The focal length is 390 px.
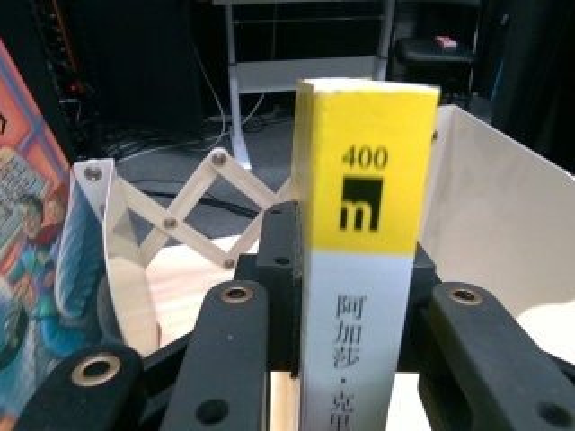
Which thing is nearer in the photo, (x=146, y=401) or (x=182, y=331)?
(x=146, y=401)

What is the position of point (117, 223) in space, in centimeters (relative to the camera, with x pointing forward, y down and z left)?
(21.6, 0.4, 9.4)

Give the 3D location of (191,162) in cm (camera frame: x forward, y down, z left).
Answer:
(181.3, -24.5, 44.4)

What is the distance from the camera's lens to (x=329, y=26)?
1830mm

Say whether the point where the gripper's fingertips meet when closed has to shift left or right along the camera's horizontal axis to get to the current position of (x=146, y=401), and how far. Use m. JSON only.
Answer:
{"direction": "left", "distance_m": 0.034}

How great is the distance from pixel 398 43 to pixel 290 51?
61.1 centimetres

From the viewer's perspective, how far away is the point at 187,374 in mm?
55

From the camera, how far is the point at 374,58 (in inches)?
75.09

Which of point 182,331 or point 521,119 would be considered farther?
point 521,119

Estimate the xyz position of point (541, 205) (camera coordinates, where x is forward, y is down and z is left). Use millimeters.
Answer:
(207, -5, -137)

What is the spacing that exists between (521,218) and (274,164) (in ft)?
5.282

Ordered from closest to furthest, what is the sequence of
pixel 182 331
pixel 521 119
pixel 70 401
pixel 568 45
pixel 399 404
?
pixel 70 401 → pixel 399 404 → pixel 182 331 → pixel 568 45 → pixel 521 119

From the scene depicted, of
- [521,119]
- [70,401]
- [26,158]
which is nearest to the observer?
[70,401]

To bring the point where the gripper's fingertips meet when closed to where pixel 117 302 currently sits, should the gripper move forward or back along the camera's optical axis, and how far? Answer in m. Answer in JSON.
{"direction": "forward", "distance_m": 0.067}

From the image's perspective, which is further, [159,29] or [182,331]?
[159,29]

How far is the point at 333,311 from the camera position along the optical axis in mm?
67

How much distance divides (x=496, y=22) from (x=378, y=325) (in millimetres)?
2433

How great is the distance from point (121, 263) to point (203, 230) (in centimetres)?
123.0

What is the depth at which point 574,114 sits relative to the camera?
1.343 m

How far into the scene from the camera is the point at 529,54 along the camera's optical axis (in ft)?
4.283

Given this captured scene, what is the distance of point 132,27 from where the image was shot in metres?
1.567

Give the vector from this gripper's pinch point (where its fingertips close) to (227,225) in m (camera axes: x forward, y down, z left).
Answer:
(1.332, 0.029, 0.233)

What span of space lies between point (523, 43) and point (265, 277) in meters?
1.608

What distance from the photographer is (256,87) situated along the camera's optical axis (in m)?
1.876

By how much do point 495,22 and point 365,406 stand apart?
2.437 metres

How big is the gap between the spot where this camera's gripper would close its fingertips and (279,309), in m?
0.038

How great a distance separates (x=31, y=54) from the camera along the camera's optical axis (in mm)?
1211
